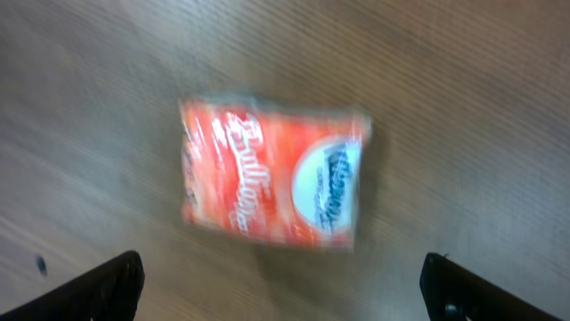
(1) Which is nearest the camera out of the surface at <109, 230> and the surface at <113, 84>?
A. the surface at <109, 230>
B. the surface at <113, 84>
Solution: B.
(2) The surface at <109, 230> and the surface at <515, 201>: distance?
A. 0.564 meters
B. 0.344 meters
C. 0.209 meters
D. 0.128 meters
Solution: C.
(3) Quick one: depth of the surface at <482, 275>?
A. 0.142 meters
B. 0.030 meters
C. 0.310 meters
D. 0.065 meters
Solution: A.
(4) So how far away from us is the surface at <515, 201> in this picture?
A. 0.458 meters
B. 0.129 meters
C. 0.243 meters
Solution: B.
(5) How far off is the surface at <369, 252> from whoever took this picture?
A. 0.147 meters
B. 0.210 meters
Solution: A.
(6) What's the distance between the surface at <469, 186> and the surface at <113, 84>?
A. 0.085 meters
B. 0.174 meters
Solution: B.
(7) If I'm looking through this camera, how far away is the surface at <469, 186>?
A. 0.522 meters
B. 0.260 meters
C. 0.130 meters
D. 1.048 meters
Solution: C.
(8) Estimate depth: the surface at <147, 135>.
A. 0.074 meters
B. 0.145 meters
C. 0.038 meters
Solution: B.
